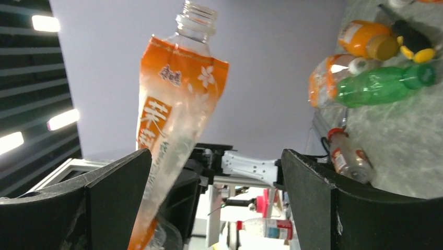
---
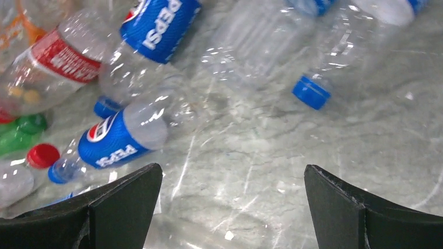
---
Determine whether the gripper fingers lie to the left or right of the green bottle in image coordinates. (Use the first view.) Left
